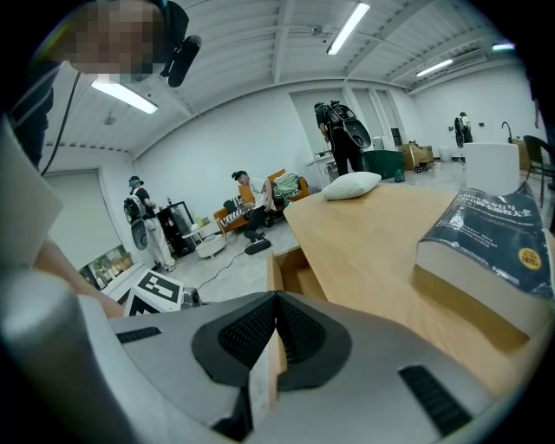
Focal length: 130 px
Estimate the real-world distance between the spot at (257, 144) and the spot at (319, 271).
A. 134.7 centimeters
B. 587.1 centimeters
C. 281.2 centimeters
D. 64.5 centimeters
C
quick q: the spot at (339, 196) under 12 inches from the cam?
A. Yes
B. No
B
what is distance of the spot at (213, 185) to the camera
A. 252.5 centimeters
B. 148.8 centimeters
A
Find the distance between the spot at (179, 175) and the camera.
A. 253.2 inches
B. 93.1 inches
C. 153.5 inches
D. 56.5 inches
B
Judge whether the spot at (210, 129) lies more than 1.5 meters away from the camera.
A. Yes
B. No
A
